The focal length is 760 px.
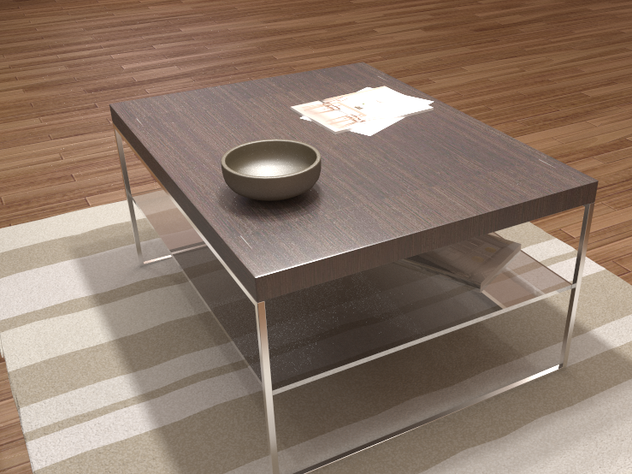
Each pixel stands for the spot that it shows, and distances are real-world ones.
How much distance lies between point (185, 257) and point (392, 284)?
0.57 meters

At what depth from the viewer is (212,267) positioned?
6.59 feet

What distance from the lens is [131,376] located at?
2042 mm

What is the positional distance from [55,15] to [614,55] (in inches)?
156

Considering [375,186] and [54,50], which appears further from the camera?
[54,50]

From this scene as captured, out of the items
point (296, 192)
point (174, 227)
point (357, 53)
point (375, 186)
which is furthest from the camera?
point (357, 53)

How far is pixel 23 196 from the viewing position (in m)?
3.06

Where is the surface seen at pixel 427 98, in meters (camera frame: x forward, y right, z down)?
(2.26, 0.33, -0.41)

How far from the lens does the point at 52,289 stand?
2.45 m

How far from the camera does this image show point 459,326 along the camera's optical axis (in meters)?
1.74

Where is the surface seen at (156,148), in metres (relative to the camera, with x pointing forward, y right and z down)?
(1.97, -0.40, -0.22)

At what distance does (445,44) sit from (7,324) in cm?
347

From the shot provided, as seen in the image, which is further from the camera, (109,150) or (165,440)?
(109,150)

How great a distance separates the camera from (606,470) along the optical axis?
5.48ft

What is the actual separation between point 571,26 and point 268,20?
2137 millimetres

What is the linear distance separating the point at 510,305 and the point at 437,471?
1.41 feet

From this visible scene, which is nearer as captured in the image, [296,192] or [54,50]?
[296,192]

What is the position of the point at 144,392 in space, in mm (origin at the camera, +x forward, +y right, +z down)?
(1986, -443, 403)

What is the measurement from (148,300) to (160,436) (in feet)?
2.02

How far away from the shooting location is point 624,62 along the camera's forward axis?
14.6 feet

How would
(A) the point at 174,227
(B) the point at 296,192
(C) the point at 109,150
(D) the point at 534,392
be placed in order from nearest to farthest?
(B) the point at 296,192, (D) the point at 534,392, (A) the point at 174,227, (C) the point at 109,150

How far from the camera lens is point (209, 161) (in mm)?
1888

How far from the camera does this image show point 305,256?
4.81 feet
